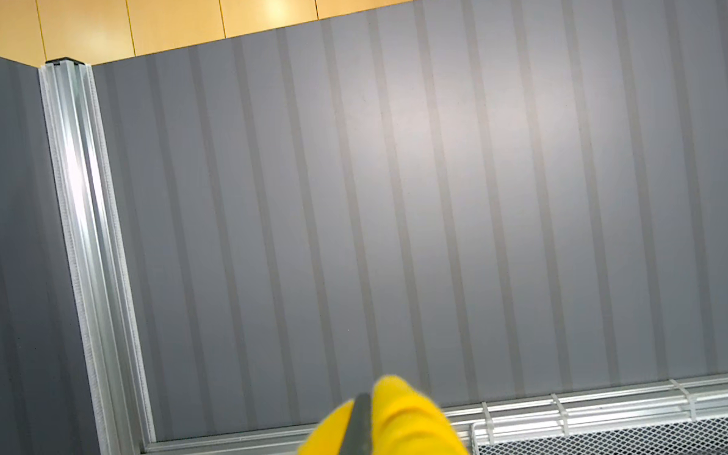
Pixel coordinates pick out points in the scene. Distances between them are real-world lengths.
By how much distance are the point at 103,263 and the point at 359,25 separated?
0.417 metres

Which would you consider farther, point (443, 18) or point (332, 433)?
point (443, 18)

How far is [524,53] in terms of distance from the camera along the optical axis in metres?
0.457

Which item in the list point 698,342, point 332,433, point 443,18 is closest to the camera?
point 332,433

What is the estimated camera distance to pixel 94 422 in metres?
0.527

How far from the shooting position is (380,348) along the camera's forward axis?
531 millimetres

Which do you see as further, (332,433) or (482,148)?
(482,148)

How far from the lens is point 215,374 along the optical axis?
0.558 meters

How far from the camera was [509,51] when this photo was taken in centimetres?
45.9

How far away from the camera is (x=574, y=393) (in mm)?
512

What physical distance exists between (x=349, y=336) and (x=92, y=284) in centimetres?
31.8

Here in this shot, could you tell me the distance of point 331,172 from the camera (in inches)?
19.80

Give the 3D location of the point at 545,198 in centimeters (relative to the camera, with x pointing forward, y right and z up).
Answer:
(48.2, 21.6, 3.3)

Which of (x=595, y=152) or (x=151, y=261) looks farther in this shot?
(x=151, y=261)

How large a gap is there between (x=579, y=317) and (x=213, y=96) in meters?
0.513

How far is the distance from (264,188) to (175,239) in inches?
5.19

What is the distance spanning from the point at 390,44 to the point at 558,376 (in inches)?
16.78

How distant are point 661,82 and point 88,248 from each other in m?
0.704

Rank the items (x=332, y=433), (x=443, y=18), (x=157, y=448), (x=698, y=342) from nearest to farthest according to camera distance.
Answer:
(x=332, y=433) → (x=443, y=18) → (x=698, y=342) → (x=157, y=448)

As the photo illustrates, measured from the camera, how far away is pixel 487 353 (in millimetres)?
518

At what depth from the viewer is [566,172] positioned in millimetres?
475

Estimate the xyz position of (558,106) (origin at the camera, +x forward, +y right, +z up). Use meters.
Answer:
(0.463, 0.229, 0.133)

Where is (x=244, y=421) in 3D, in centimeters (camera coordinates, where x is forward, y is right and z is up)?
(56.3, -15.3, -23.0)
